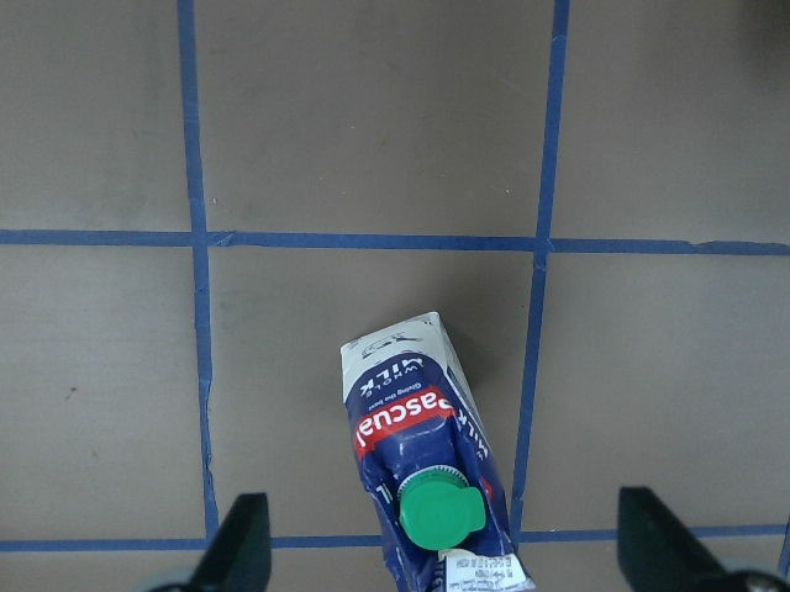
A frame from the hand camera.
Along the gripper's pointing direction, the green cap at pixel (435, 512) lies ahead of the fingertips by 72 millimetres.
In the camera picture, the jaws need to travel toward the green cap at pixel (435, 512) by going down.
